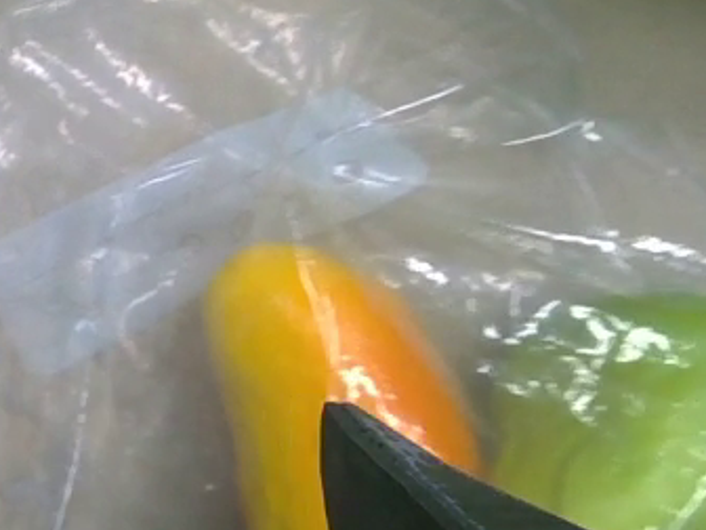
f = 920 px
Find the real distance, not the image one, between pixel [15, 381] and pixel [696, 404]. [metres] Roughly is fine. Approx. 0.16 m
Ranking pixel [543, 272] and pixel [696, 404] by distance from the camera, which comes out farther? Pixel [543, 272]
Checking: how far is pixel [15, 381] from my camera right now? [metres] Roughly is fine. Approx. 0.24 m
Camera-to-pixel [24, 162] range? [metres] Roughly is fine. Approx. 0.24 m
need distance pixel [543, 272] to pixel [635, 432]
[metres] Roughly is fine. Approx. 0.08 m
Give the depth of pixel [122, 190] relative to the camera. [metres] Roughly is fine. Approx. 0.25 m
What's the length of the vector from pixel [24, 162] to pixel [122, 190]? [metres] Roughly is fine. Approx. 0.03 m
